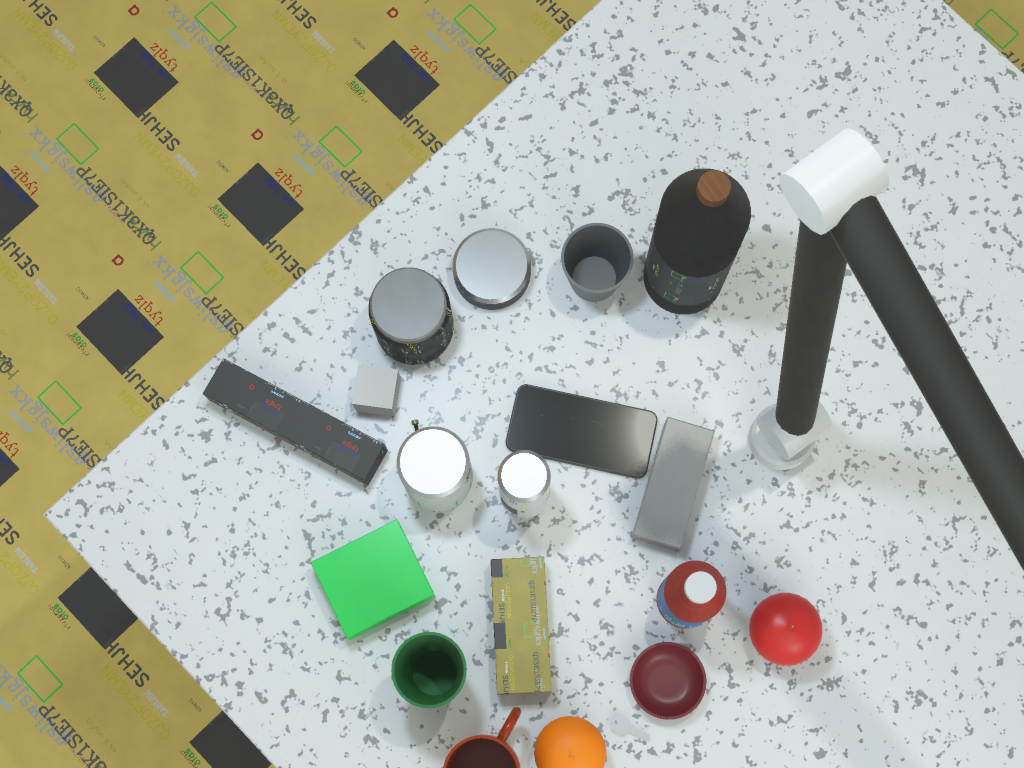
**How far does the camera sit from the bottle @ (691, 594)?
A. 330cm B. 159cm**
B

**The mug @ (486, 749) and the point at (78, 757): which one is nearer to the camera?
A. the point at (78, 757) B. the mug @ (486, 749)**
B

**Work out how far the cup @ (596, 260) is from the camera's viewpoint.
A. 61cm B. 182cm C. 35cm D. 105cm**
B

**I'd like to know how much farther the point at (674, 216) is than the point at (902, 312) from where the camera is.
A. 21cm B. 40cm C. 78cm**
B

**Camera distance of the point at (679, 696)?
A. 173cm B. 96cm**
A

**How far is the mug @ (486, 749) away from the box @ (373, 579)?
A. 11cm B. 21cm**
B

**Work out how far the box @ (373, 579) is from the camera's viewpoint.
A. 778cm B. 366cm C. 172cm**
C

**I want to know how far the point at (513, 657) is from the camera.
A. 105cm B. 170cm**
B

